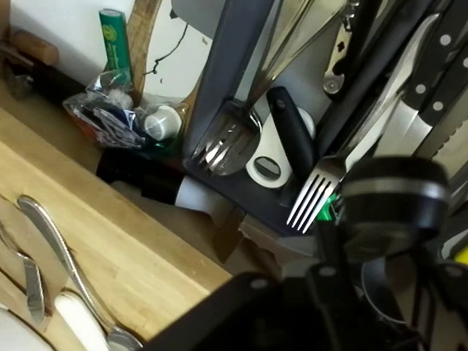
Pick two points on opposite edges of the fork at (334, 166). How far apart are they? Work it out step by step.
Real span: about 18.1 cm
Edge pixels: (291, 226), (416, 58)
Span in pixels = sqrt((416 - 291)^2 + (226 - 58)^2) = 209 px
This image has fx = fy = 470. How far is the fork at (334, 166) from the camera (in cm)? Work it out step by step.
Depth = focal length * real span / span in pixels = 470 * 18.1 / 209 = 40.7 cm
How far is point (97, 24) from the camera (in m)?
0.478
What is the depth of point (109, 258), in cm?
36.0
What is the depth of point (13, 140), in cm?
33.4
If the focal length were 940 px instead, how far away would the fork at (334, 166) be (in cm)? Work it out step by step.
Depth = focal length * real span / span in pixels = 940 * 18.1 / 209 = 81.4 cm
